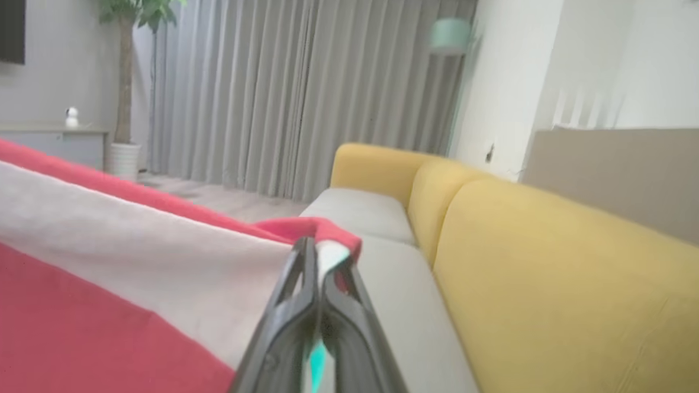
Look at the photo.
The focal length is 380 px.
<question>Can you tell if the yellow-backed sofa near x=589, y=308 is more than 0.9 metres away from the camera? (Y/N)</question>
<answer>N</answer>
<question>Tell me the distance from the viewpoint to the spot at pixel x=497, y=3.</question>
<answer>Roughly 2.73 metres from the viewpoint.</answer>
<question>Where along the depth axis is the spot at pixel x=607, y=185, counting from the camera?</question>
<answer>Roughly 1.08 metres from the viewpoint.</answer>
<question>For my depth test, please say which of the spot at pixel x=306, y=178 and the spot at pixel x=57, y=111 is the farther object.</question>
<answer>The spot at pixel x=306, y=178 is further away.</answer>
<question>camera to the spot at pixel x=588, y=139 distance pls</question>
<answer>Maybe 1.23 metres.</answer>
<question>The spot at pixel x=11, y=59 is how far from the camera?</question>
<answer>I'd say 2.13 metres.</answer>
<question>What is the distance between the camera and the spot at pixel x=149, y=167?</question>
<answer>It's about 3.83 metres away.</answer>
